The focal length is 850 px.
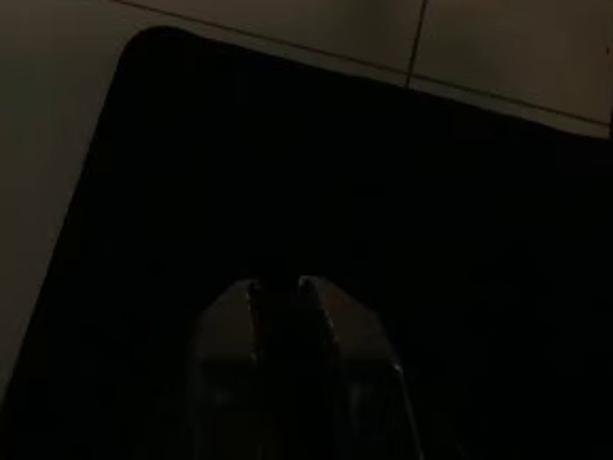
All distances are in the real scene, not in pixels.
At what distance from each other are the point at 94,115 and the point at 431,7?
35.8 cm

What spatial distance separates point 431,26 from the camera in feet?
2.87

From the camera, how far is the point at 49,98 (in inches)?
31.27

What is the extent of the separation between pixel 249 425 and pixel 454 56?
2.732ft

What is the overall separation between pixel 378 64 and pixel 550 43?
18.1cm

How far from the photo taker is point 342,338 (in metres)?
0.08

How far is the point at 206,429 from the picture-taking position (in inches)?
2.97

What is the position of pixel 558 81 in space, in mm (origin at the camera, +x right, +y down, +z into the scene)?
(251, -149, 879)

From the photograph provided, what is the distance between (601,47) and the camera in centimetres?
89.7

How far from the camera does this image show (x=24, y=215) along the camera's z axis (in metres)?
0.76

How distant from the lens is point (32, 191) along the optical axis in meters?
0.76

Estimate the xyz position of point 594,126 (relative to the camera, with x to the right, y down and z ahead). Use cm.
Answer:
(28.2, -10.3, 86.9)

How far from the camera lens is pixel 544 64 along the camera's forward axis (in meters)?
0.88

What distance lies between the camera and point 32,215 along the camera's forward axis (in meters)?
0.76

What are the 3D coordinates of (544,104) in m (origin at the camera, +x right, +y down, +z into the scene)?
(0.233, -0.124, 0.869)
